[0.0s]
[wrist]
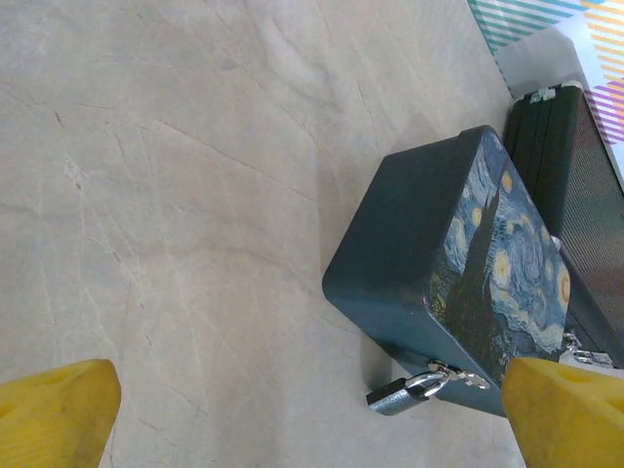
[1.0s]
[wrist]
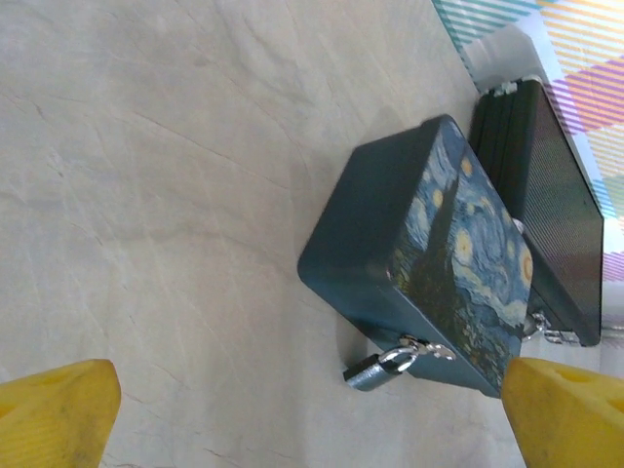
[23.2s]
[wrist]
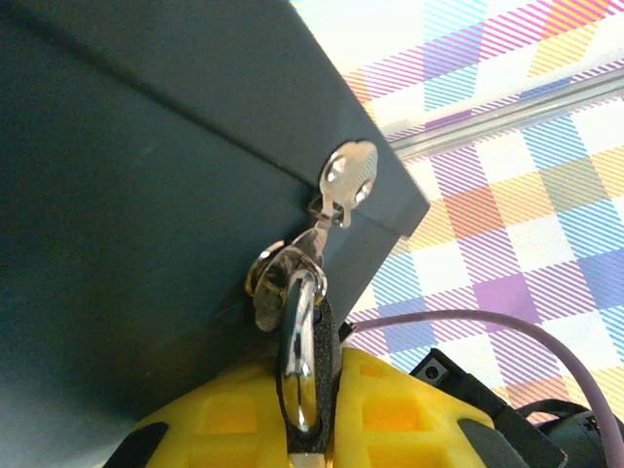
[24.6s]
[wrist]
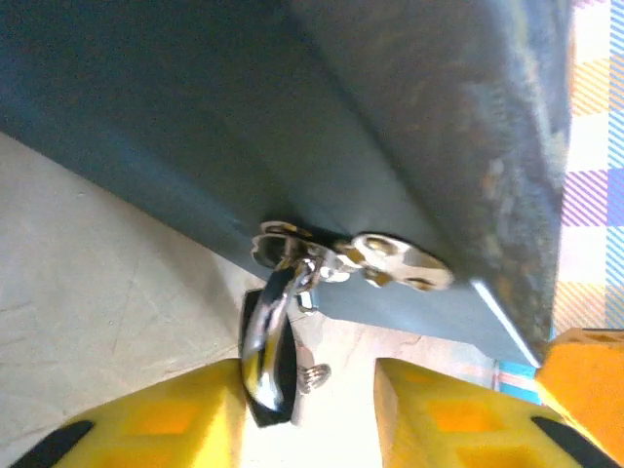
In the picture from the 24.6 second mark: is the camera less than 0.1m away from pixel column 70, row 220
yep
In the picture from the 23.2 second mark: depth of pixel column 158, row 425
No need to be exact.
roughly 0.06m
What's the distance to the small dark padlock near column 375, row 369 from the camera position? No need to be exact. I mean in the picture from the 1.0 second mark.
roughly 0.25m
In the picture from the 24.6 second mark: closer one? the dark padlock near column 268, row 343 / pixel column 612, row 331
the dark padlock near column 268, row 343
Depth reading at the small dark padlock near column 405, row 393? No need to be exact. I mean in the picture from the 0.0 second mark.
roughly 0.24m
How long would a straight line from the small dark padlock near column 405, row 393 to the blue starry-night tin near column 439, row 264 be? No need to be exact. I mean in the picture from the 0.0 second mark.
roughly 0.10m
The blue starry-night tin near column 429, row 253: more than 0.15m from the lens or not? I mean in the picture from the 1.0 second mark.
yep
